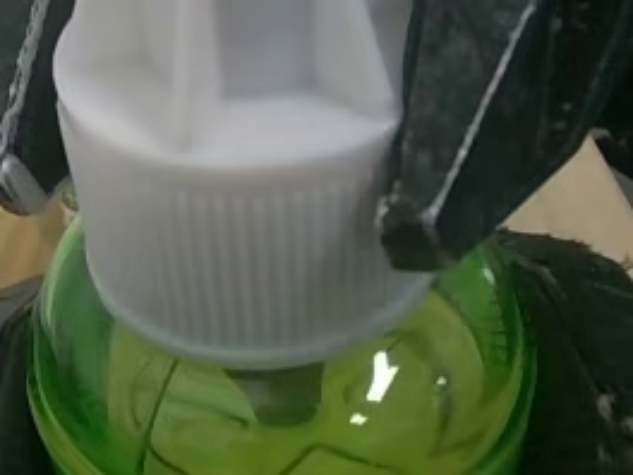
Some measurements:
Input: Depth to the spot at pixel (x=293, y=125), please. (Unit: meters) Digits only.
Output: 0.06
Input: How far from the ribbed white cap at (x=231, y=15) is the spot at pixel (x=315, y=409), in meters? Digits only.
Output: 0.03
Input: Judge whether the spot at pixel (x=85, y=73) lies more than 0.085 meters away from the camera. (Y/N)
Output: N
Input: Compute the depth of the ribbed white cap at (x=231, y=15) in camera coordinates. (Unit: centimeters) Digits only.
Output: 6
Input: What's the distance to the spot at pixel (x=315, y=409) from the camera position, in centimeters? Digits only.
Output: 7
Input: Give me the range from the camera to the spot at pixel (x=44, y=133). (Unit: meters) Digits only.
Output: 0.07
